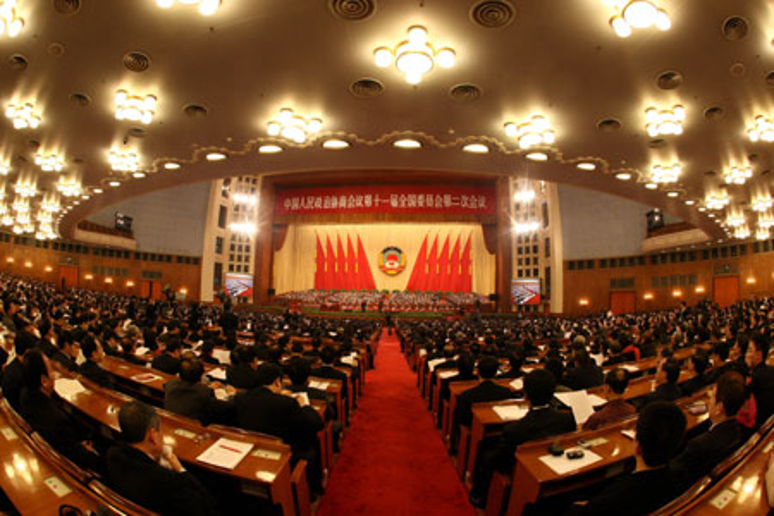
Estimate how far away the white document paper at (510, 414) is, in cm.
334.4
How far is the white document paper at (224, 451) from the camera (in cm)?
238.2
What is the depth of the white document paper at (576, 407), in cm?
322.1
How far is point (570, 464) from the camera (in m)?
2.31
